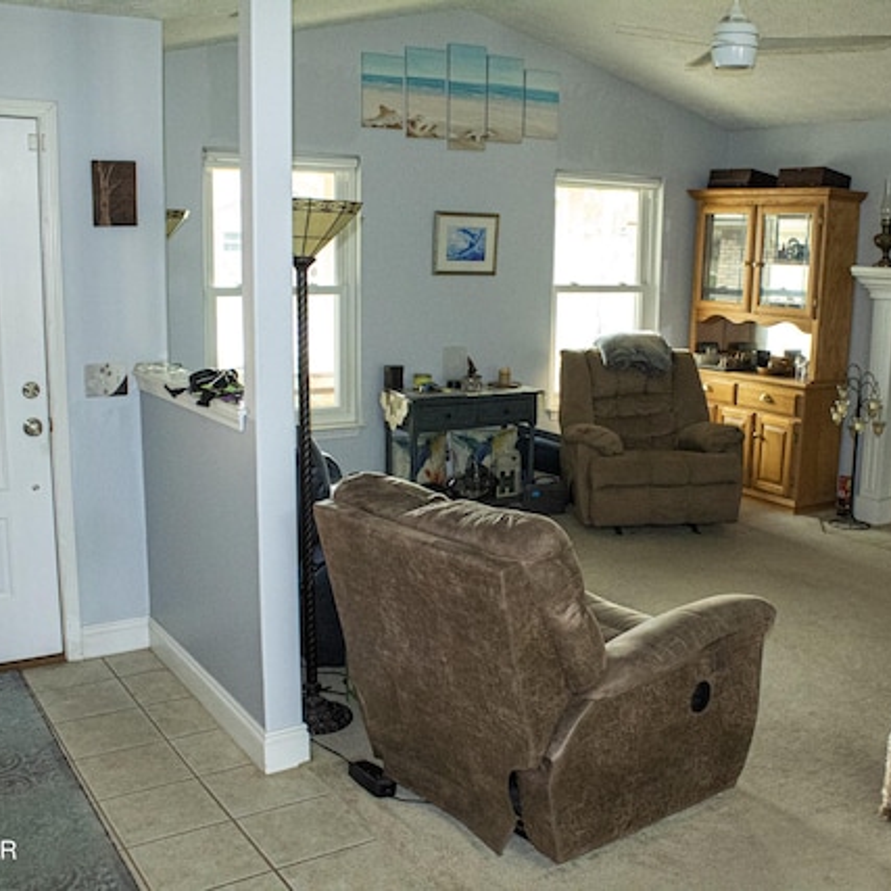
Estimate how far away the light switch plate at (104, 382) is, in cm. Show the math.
Edge pixels: (83, 380), (129, 380)
Physical span ≈ 17.6 cm
Apparent span = 129 − 83 = 46 px
Focal length ≈ 1120 px
Distance = focal length × physical span / apparent span = 1120 × 17.6 / 46 = 428.5 cm
